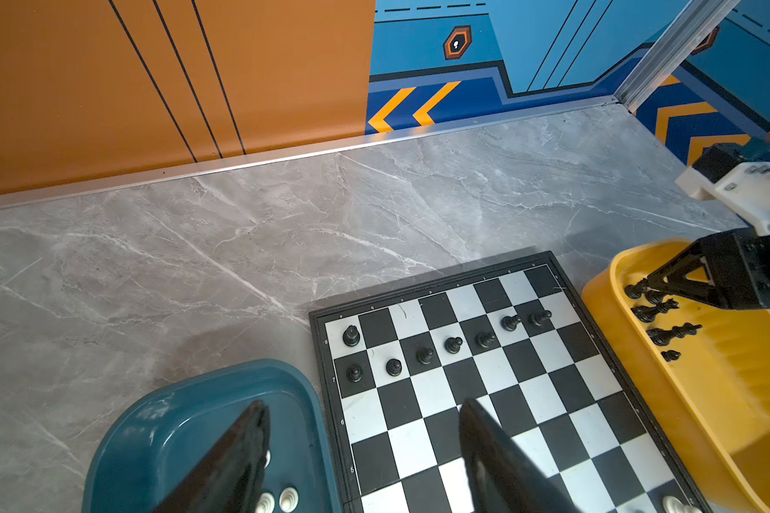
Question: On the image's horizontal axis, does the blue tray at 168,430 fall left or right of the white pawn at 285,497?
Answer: left

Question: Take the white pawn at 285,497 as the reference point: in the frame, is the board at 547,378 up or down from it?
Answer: up

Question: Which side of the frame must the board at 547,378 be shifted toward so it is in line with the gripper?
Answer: left

